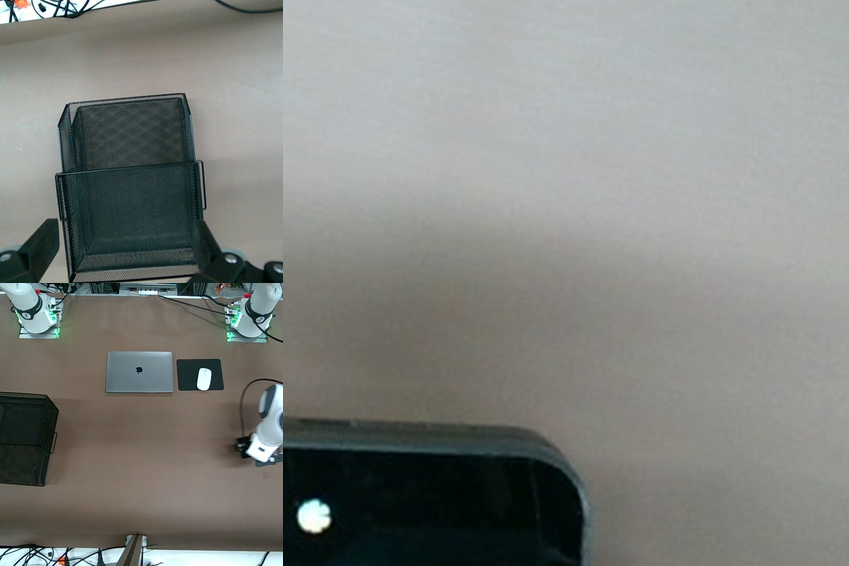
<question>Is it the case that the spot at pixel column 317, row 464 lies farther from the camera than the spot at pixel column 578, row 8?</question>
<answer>No.</answer>
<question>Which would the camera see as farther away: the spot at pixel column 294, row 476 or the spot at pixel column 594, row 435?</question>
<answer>The spot at pixel column 594, row 435.</answer>
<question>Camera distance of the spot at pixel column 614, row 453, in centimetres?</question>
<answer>~21.0 cm.</answer>
